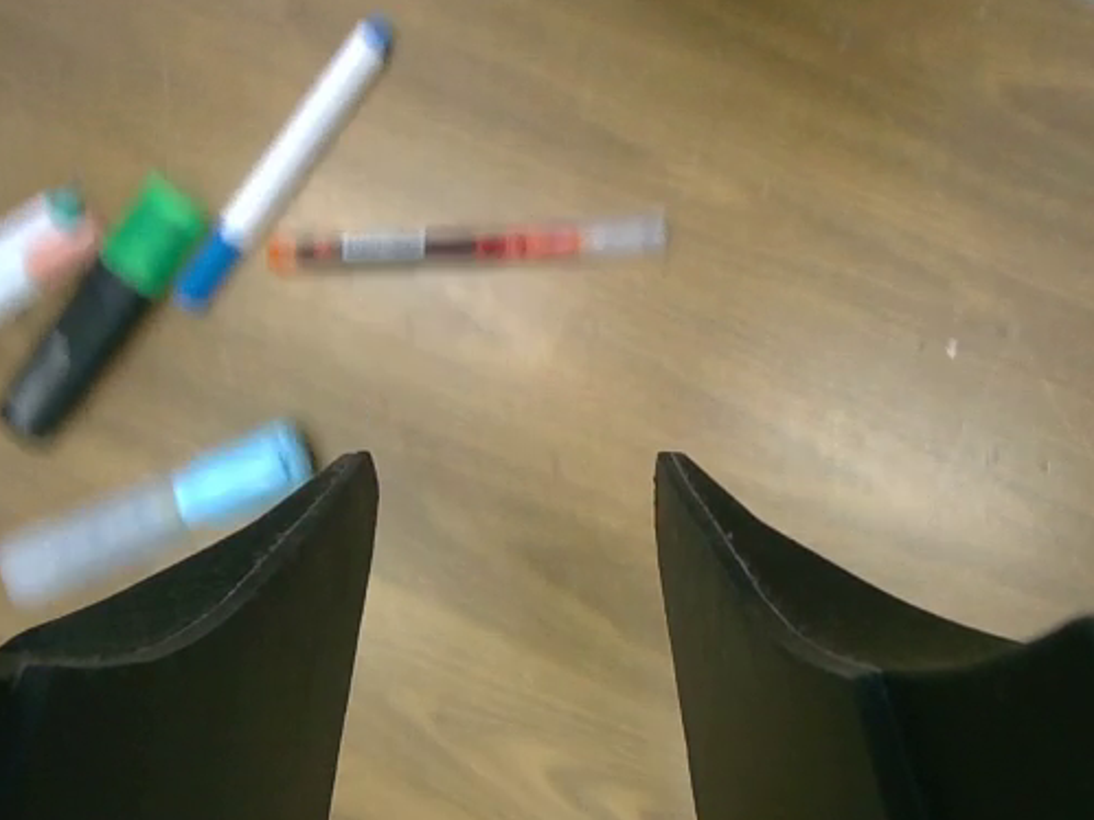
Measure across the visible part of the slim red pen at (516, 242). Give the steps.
Actual span ≈ 14.3 cm
Edges: (268, 256), (667, 235)
Span in the image = √((667 − 268)² + (256 − 235)²) = 400 px
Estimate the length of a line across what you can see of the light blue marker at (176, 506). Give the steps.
Actual span ≈ 12.2 cm
Edges: (4, 581), (310, 449)
Span in the image = √((310 − 4)² + (581 − 449)²) = 333 px
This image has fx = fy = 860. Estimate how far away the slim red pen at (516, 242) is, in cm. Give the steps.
Distance = focal length × actual span / span in the image = 860 × 14.3 / 400 = 30.7 cm
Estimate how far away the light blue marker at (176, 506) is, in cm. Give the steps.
Distance = focal length × actual span / span in the image = 860 × 12.2 / 333 = 31.5 cm
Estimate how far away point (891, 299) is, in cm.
29.7
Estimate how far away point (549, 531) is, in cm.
30.3
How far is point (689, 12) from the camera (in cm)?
30.8
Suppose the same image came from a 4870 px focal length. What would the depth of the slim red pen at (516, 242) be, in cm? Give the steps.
Distance = focal length × actual span / span in the image = 4870 × 14.3 / 400 = 174.1 cm
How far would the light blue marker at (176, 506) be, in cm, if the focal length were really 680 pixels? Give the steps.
Distance = focal length × actual span / span in the image = 680 × 12.2 / 333 = 24.9 cm
